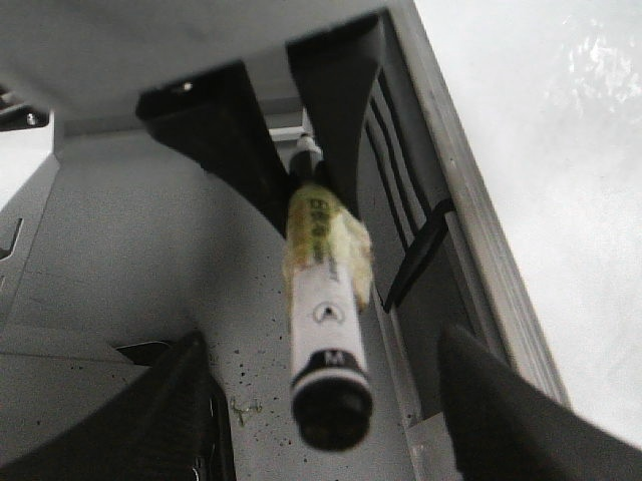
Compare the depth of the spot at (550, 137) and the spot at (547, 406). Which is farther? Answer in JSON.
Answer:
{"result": "spot at (550, 137)"}
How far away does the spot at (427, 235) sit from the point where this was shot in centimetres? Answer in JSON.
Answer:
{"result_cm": 45.9}
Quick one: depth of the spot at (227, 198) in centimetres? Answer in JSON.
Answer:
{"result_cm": 123.0}
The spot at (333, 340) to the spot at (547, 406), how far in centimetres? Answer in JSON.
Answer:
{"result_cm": 3.7}
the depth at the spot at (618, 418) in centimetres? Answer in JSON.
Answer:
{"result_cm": 21.2}
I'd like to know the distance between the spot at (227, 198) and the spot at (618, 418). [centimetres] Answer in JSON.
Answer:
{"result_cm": 109.5}
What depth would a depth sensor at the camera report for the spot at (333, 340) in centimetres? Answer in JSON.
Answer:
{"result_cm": 9.1}
